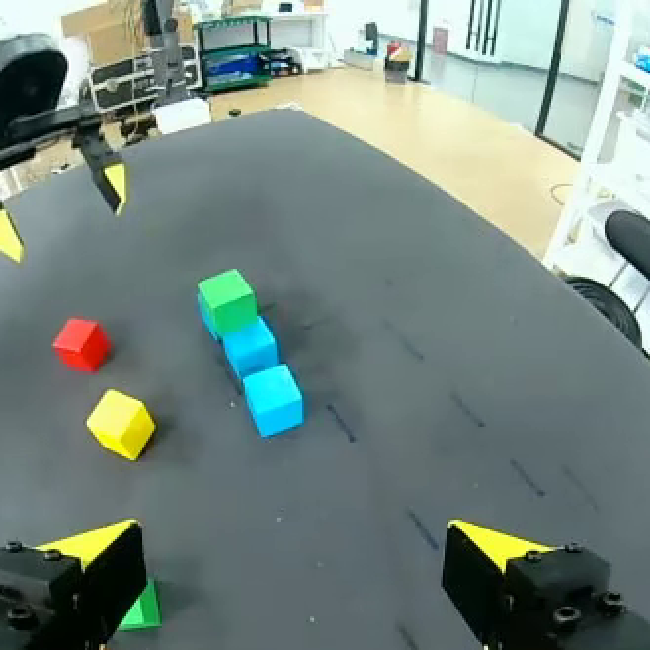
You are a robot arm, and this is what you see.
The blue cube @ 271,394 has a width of 3 cm.
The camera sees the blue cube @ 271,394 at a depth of 26 cm.
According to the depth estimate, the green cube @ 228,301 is 26 cm from the camera.
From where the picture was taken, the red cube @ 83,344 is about 28 cm away.
